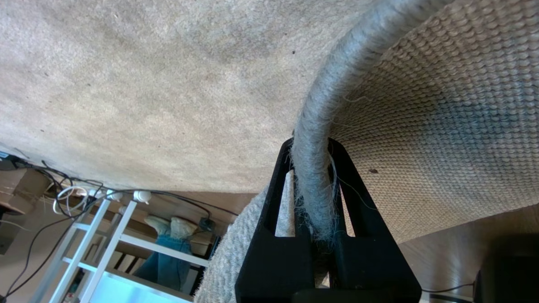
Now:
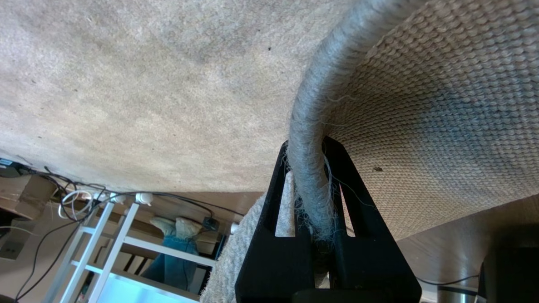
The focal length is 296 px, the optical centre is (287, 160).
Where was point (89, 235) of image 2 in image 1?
[83, 232]
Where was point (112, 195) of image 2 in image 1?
[109, 192]
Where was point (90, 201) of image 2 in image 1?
[85, 197]
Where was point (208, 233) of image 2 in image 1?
[203, 234]
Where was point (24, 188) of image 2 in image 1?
[19, 182]
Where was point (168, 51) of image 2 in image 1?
[191, 50]
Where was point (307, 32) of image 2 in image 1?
[333, 38]
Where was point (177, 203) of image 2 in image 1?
[174, 203]
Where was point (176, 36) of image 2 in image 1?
[202, 35]
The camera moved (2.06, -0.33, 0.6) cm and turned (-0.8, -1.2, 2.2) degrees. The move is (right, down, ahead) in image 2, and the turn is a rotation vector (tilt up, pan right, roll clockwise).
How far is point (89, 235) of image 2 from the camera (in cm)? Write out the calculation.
Same point in image 1: (83, 232)
Lens distortion: small
Without the rotation = (83, 232) rotated by (0.8, 1.2, -2.2) degrees = (95, 234)
Parallax in x = 95 - 89 = 6 px, too small to triangulate
Depth ≈ 130.3 cm
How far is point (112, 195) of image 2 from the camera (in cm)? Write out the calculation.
Same point in image 1: (109, 192)
Lens distortion: small
Without the rotation = (109, 192) rotated by (0.8, 1.2, -2.2) degrees = (119, 194)
Parallax in x = 119 - 112 = 7 px, too small to triangulate
Depth ≈ 109.5 cm
